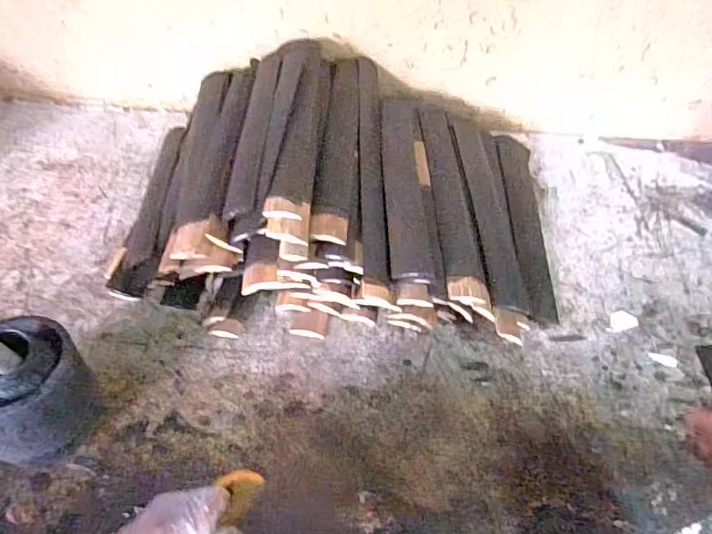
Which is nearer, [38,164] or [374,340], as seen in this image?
[374,340]

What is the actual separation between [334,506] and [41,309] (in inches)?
16.11

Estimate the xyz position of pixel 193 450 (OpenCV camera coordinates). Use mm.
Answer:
(-161, 182, 479)

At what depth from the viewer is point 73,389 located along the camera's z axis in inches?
17.06

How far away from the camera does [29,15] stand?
0.730 metres

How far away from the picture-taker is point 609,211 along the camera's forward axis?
73.8cm

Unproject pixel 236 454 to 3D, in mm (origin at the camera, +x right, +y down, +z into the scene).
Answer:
(-118, 185, 480)

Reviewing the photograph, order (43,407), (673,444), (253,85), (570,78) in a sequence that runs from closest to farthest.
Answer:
(43,407), (673,444), (253,85), (570,78)

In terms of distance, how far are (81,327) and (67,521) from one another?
0.707 ft

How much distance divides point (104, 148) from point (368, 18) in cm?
44.8

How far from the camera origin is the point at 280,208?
1.674 feet

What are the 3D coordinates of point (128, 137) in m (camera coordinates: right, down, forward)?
(-0.367, -0.208, 0.785)

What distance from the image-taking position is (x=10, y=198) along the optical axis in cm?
68.0

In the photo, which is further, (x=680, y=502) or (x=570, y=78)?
(x=570, y=78)

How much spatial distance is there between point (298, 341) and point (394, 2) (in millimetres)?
494

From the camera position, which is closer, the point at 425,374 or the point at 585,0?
the point at 425,374

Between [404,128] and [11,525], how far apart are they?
62.6 centimetres

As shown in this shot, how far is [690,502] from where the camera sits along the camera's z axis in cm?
48.7

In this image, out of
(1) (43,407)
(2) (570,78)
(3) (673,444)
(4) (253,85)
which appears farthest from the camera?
(2) (570,78)

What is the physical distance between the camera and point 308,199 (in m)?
0.540

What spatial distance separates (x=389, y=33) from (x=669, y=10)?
37.5cm

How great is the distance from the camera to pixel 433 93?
2.624 ft

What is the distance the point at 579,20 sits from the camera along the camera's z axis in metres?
0.722
